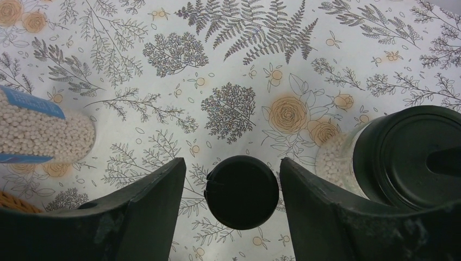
### To get my fingers lined up with the knobbed lid at pixel (418, 131), which way and how far do I move sideways?
Around 3.8 inches right.

### What's the z-distance of the knobbed lid at pixel (418, 131) from the camera?
The knobbed lid at pixel (418, 131) sits about 4.7 inches away.

